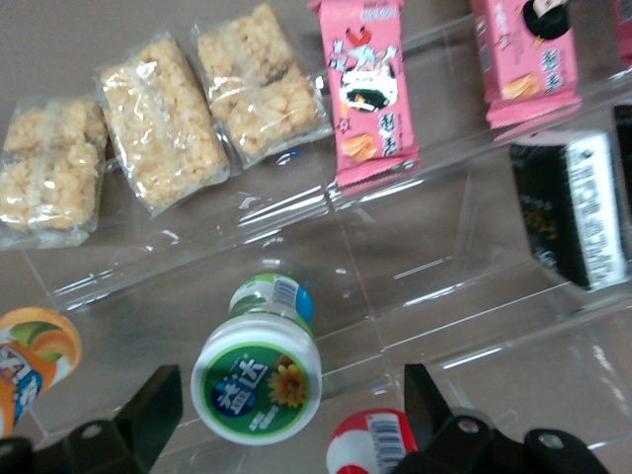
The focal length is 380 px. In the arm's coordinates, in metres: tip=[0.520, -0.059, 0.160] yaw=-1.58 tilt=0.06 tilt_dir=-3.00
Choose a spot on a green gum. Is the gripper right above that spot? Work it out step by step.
Green gum: pixel (259, 375)
Where the gripper would land: (296, 366)
Error right in the picture: about -0.015 m
Error up in the picture: about -0.003 m
Picture right, in the arm's axes = (cos(yaw), sin(yaw)) = (cos(-1.58), sin(-1.58)) = (-0.009, -1.000)
Picture up, in the arm's axes = (-sin(yaw), cos(yaw)) = (1.000, -0.009)
Move = error right * picture right + error up * picture up = -0.015 * (-0.009, -1.000) + (-0.003) * (1.000, -0.009) = (-0.003, 0.015) m
Goal = tip + move = (0.520, -0.059) + (-0.003, 0.015) = (0.517, -0.044) m
Distance to move = sqrt((-0.003)^2 + 0.015^2) = 0.015 m
Lined up (within 0.02 m)? 0.015 < 0.02, so yes
